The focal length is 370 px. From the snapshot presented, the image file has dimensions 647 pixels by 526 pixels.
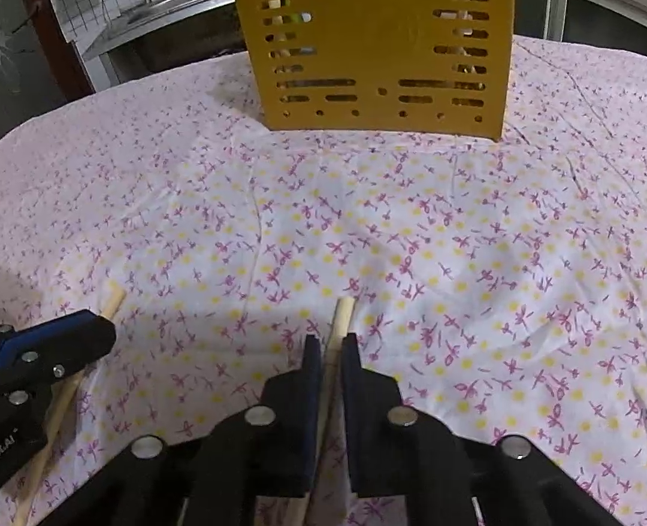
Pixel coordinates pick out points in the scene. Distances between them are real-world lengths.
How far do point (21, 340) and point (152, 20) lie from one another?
81.0cm

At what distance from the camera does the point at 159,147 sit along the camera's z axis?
23.7cm

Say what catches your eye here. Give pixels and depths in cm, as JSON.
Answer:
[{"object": "bench", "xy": [536, 275], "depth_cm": 13.2}, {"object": "slotted mustard-yellow plastic utensil caddy", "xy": [375, 30], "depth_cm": 16.4}]

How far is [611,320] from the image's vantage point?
11.2cm

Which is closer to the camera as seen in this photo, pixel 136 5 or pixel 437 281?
pixel 437 281

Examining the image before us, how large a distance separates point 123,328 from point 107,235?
7.0 cm

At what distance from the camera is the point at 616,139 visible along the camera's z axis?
178 millimetres

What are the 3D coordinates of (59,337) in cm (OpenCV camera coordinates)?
(-10.5, 3.1, 11.8)

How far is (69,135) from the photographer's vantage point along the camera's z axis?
0.989ft

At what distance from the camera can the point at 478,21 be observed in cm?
14.5

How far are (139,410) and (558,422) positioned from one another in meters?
0.151

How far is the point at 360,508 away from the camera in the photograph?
0.093 m

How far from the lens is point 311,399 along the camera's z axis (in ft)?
0.293

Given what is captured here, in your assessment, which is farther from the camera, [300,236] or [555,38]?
[555,38]

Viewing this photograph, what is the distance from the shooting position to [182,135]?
241 millimetres

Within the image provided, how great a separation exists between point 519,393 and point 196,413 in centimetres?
11.2

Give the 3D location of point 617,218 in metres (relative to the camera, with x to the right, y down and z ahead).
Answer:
(0.148, -0.021, 0.141)

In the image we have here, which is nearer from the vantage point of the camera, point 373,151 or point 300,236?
point 300,236
